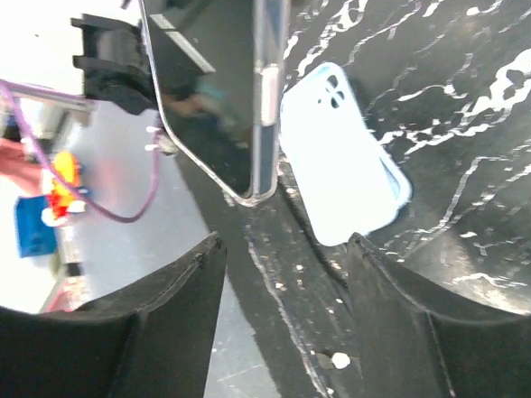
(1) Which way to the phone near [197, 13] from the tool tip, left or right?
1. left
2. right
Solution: 1.
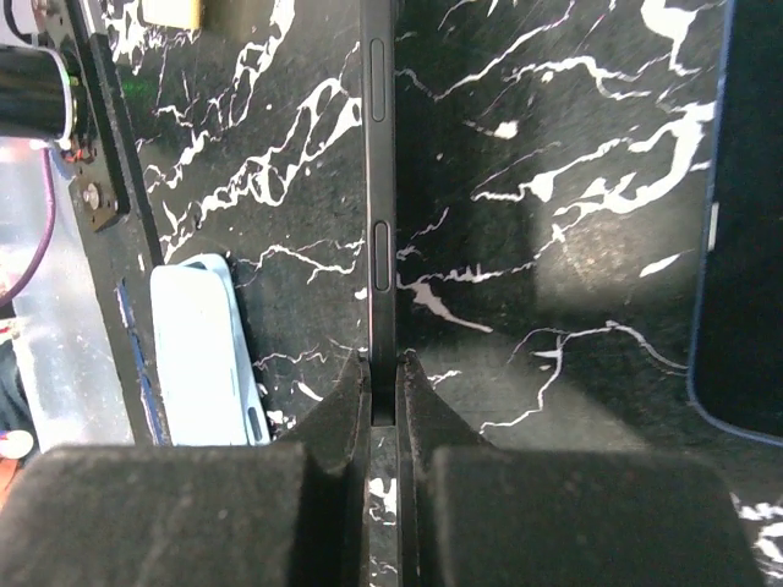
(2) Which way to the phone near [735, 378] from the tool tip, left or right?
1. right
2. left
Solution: 1.
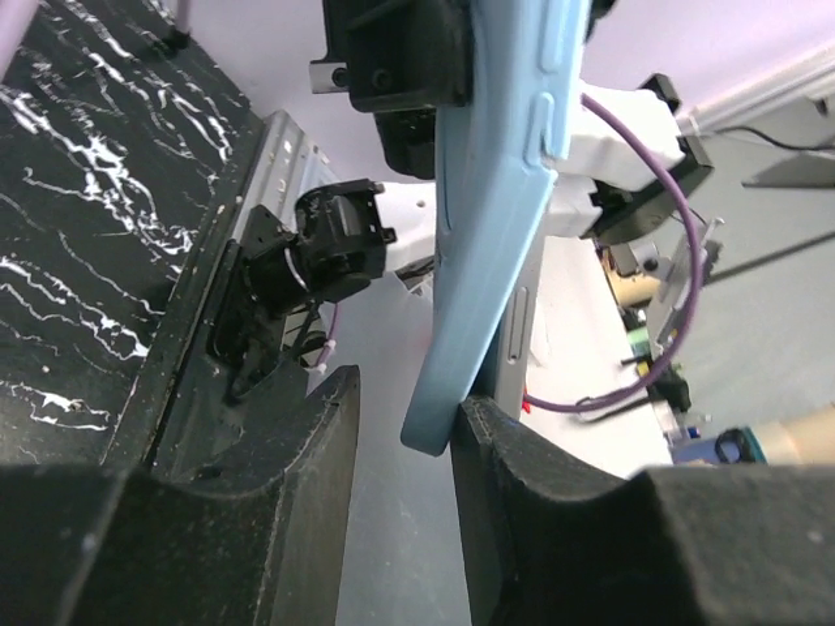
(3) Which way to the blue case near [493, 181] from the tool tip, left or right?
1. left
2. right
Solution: 2.
